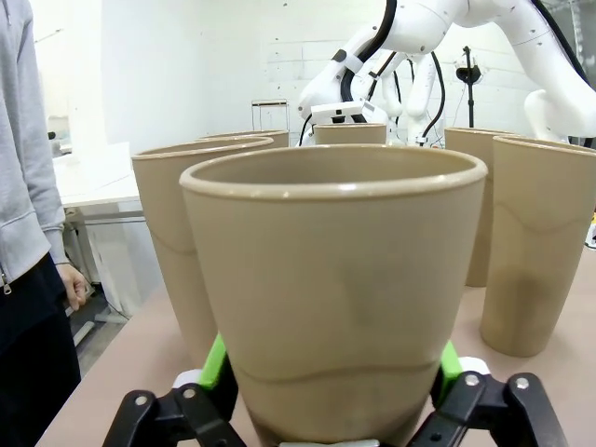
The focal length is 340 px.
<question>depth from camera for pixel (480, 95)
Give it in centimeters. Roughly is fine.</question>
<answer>Approx. 303 cm</answer>
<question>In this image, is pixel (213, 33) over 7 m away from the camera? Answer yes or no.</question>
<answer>No</answer>
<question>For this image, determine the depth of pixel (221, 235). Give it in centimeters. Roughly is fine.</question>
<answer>Approx. 7 cm</answer>
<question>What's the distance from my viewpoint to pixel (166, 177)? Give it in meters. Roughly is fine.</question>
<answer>Approx. 0.16 m</answer>
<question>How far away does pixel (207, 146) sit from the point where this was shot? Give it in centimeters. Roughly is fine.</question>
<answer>Approx. 23 cm</answer>
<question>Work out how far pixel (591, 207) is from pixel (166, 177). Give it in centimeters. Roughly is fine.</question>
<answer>Approx. 26 cm</answer>
